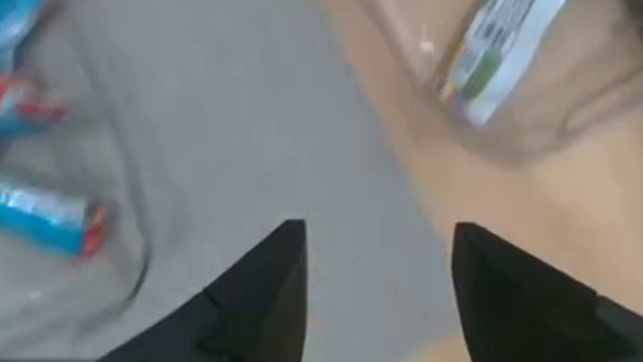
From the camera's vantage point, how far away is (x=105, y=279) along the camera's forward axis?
30.3 centimetres

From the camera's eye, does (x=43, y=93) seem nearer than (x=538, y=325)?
No

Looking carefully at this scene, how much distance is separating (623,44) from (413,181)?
14.6 centimetres

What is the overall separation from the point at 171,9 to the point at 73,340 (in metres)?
0.19

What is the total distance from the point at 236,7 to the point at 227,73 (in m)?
0.04

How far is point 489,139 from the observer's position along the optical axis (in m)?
0.31

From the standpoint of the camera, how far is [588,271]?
0.31 metres

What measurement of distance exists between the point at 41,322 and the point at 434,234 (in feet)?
0.72

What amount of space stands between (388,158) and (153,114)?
0.13 m

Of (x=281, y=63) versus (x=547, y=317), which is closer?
(x=547, y=317)

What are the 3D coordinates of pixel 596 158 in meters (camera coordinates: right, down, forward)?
(0.156, -0.013, 0.308)

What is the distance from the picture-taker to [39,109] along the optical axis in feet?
0.90

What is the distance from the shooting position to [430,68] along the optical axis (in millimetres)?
307

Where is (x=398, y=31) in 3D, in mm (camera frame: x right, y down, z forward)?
(44, -85, 306)

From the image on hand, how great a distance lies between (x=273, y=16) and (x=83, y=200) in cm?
14.6

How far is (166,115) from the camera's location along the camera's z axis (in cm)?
30.5

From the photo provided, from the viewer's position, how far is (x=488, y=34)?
30.8cm

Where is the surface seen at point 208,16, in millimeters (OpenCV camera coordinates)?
(-64, -94, 305)

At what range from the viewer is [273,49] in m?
0.30

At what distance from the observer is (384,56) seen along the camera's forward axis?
30.6cm
